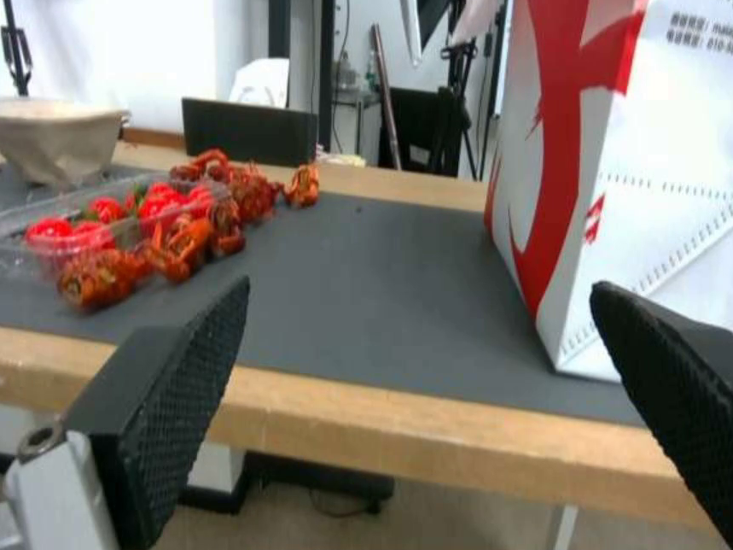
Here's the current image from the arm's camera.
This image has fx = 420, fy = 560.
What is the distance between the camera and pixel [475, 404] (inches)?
9.0
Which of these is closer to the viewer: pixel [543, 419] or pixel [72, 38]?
pixel [543, 419]
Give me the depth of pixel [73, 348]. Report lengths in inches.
9.9
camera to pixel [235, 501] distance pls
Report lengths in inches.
45.7
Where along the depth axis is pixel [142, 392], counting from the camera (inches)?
3.0
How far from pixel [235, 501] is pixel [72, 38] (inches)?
36.2
